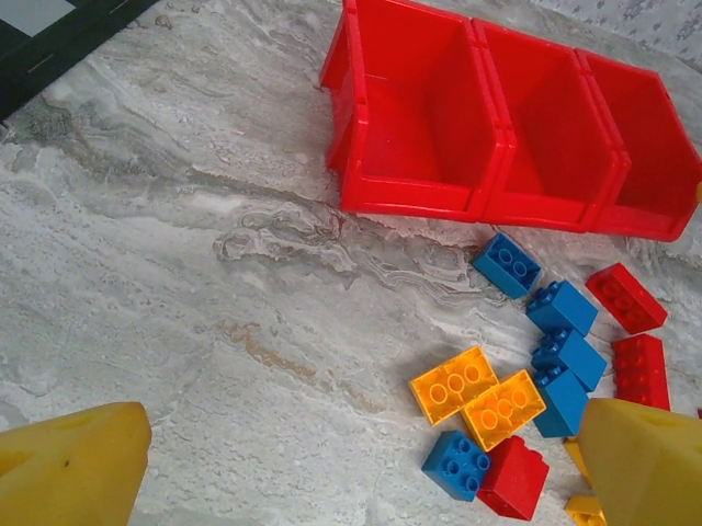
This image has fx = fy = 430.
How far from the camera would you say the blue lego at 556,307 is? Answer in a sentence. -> From where the picture was taken, the blue lego at 556,307 is about 0.342m away.
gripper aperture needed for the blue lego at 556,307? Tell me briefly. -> For the blue lego at 556,307, the width is 0.051m.
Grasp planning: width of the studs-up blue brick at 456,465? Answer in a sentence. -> The estimated width of the studs-up blue brick at 456,465 is 0.036m.
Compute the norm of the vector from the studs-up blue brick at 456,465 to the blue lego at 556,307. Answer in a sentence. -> The direct distance between the studs-up blue brick at 456,465 and the blue lego at 556,307 works out to 0.151m.
